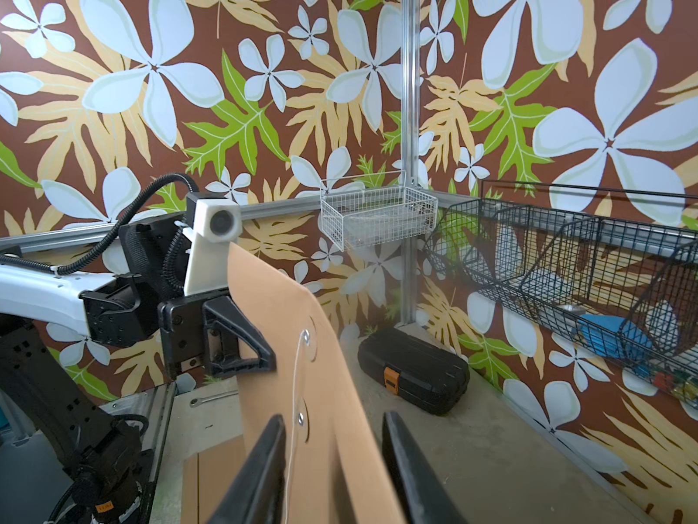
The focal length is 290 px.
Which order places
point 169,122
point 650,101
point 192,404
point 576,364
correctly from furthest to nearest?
point 192,404, point 169,122, point 576,364, point 650,101

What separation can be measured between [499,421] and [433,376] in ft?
0.49

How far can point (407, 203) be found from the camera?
860mm

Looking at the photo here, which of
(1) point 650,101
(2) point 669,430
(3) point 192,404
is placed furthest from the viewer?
(3) point 192,404

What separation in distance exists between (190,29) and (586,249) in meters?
0.82

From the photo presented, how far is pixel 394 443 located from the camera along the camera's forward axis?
8.0cm

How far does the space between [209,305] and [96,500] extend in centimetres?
44.7

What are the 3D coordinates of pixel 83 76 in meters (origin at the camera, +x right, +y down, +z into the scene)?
(-0.505, -0.328, 0.527)

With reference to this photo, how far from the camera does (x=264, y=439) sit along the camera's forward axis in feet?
0.26

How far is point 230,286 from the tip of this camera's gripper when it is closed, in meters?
0.18

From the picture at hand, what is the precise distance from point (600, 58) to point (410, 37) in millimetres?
462

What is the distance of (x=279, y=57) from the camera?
66.0cm

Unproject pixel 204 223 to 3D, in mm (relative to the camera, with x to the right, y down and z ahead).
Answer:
(-119, -29, 235)

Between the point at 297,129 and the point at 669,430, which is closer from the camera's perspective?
the point at 669,430

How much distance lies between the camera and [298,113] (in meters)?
0.71

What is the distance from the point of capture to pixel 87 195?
57.8 cm

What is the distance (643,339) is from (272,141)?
0.76 meters

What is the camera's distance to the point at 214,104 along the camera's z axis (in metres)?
0.63

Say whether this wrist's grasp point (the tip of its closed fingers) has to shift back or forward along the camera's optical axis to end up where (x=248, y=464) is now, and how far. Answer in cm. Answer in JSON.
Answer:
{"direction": "back", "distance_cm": 2.5}

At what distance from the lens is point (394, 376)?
2.227 ft

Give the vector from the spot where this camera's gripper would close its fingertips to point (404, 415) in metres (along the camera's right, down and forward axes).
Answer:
(0.124, 0.260, 0.551)

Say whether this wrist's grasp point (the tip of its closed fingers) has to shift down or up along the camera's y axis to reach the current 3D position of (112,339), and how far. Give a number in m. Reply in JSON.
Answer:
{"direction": "down", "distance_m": 0.027}

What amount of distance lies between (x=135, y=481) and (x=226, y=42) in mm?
809

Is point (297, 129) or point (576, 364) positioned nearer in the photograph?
point (576, 364)

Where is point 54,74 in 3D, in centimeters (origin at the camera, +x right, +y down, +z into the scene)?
(-54.5, -32.1, 50.9)

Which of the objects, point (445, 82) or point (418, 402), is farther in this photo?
point (445, 82)

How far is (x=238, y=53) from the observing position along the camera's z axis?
62.4cm
